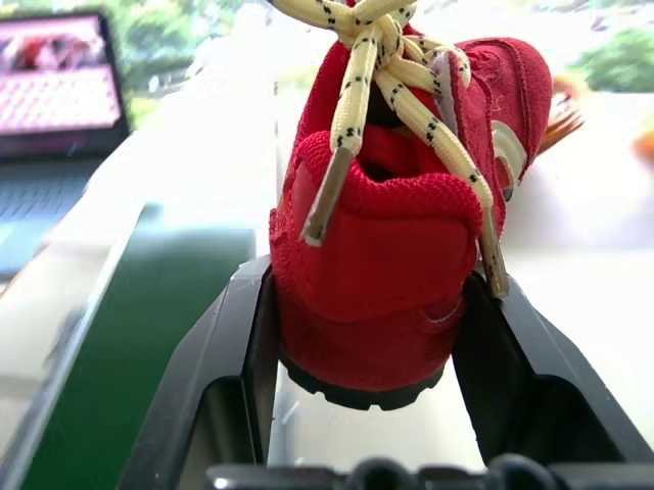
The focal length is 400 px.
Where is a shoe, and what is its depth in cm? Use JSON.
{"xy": [371, 301], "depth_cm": 7.1}
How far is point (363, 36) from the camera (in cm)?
7.0
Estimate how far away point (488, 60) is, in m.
0.105
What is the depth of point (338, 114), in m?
0.064
